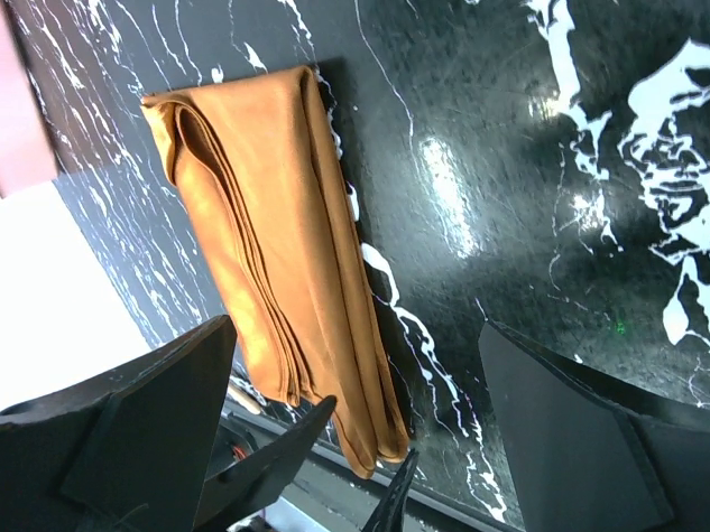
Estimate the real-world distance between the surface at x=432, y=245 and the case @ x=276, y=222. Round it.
roughly 4 inches
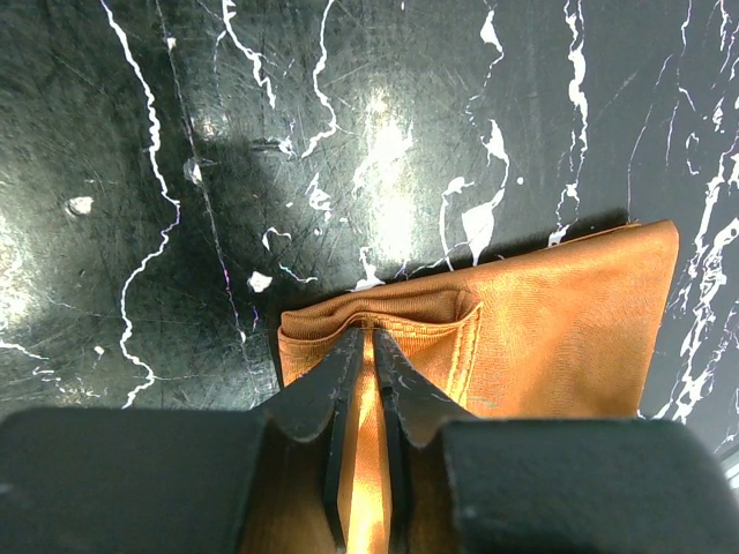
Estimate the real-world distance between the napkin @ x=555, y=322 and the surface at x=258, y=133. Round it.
roughly 6 inches
